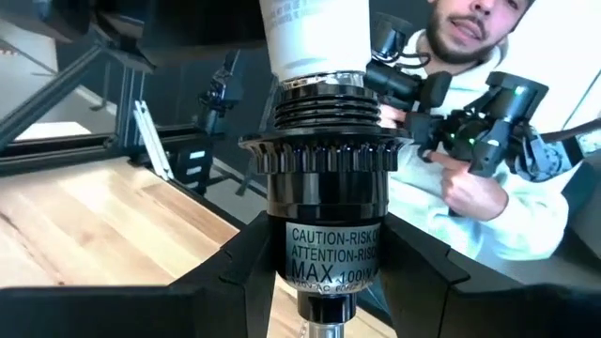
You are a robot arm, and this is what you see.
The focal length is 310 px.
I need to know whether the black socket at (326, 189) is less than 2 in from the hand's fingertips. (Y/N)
Y.

